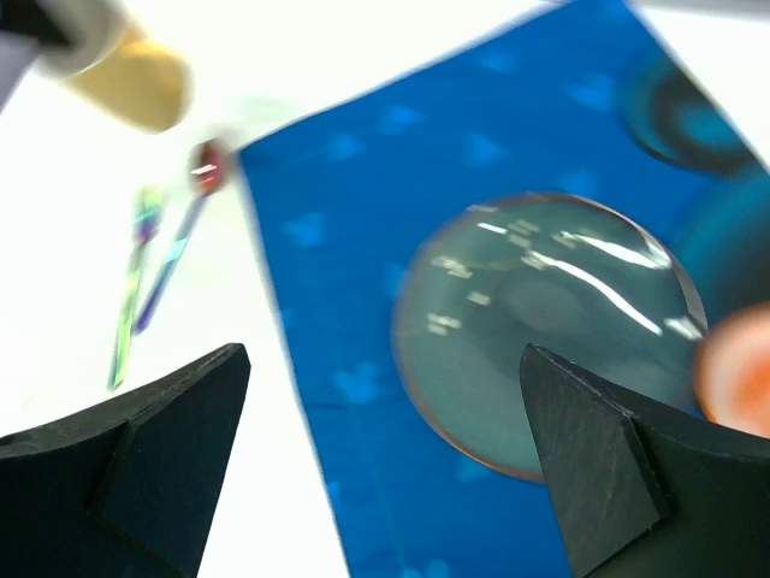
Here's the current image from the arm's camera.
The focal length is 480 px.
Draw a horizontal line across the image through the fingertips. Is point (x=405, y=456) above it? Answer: Nope
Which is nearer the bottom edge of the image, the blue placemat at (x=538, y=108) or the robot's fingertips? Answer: The robot's fingertips
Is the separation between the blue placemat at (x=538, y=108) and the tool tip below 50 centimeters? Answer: Yep
